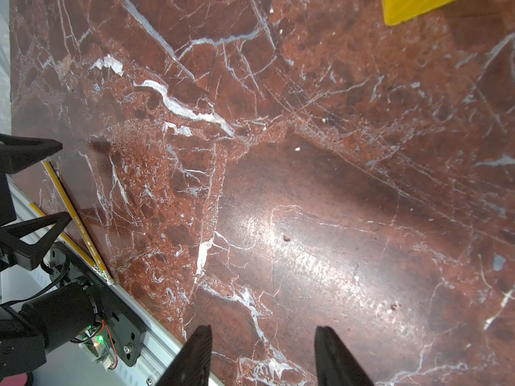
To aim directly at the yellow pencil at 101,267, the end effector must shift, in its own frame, down.
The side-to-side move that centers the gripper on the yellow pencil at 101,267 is 21 cm to the left.
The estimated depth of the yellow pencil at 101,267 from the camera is 30 cm.
